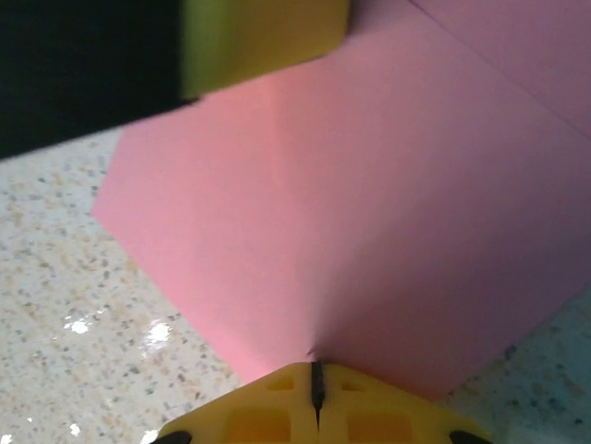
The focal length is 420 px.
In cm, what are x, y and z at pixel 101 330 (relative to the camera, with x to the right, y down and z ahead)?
(-6.2, 3.5, 13.4)

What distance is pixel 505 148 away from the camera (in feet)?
0.214

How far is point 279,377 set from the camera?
8.2 centimetres

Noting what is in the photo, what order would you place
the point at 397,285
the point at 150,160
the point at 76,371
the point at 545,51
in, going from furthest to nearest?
the point at 76,371
the point at 150,160
the point at 397,285
the point at 545,51

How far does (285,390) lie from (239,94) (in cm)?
6.0

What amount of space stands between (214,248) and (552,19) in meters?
0.079

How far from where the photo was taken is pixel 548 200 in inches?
2.51

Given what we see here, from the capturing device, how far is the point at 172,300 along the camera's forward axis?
0.114m

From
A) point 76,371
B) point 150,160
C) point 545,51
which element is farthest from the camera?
point 76,371

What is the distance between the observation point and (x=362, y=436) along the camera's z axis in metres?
0.069

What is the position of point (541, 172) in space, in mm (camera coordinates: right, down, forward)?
(39, -8, 63)

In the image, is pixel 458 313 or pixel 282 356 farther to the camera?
pixel 282 356

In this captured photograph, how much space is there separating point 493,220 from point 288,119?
0.141 feet

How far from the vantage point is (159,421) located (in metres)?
0.130

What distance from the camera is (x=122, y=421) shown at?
0.141m

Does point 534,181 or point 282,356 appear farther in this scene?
point 282,356

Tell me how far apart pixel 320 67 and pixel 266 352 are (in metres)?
0.066

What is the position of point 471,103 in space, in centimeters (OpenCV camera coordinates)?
(2.8, -1.9, 6.6)

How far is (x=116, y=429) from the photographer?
0.145 m

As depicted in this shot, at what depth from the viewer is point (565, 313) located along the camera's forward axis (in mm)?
66

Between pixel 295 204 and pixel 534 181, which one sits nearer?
pixel 534 181

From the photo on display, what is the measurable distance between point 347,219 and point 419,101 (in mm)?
26

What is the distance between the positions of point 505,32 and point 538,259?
3.6cm
